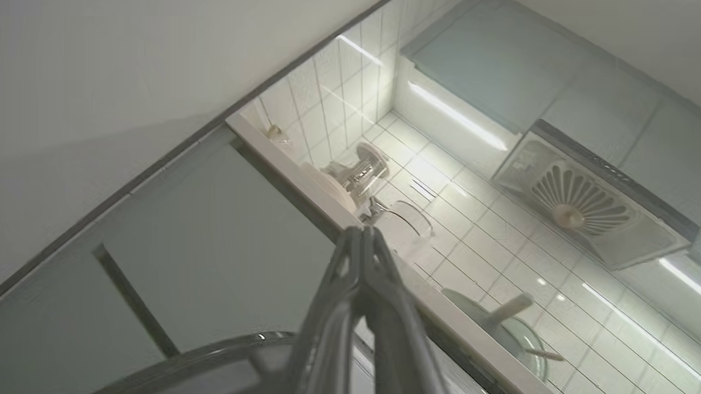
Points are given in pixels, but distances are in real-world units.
**What's the distance between the point at (209, 197) and the point at (148, 234)?**
~0.151 meters

**What's the distance between the point at (200, 298) and the point at (444, 321)?**
~0.486 meters

**What's the distance between the point at (184, 224) and the point at (44, 393)?**
~0.403 meters

**camera to the point at (184, 224) distance pls**
~0.719 meters

**How far away from the viewer does the point at (148, 234) sit?**
~0.713 meters

**Pick the farther one: the point at (446, 328) or the point at (209, 197).**
the point at (209, 197)

